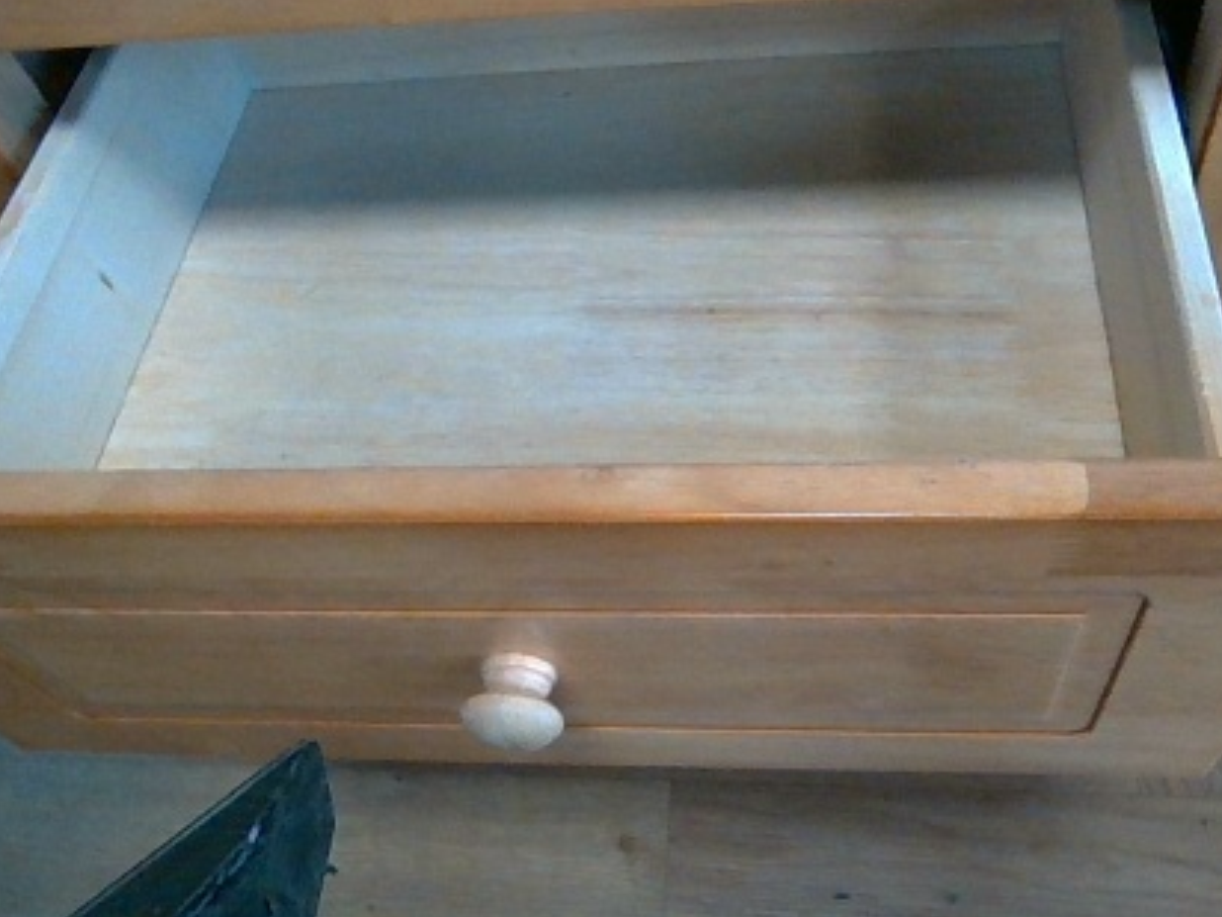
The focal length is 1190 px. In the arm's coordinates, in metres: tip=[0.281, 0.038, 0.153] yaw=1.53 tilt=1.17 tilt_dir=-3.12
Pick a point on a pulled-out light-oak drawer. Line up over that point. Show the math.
Pulled-out light-oak drawer: pixel (639, 497)
Where the gripper would land: below the image
Error right in the image ≈ -0.032 m
Error up in the image ≈ 0.101 m
Image right, in the arm's axes = (cos(yaw), sin(yaw)) = (cos(1.53), sin(1.53)) = (0.041, 0.999)
Image up, in the arm's axes = (-sin(yaw), cos(yaw)) = (-0.999, 0.041)
Move = error right * image right + error up * image up = -0.032 * (0.041, 0.999) + 0.101 * (-0.999, 0.041) = (-0.102, -0.028) m
Goal = tip + move = (0.281, 0.038) + (-0.102, -0.028) = (0.179, 0.010) m
Length of the move = sqrt((-0.102)^2 + (-0.028)^2) = 0.106 m
Lined up to begin with (within 0.02 m)? 0.106 >= 0.02, so no
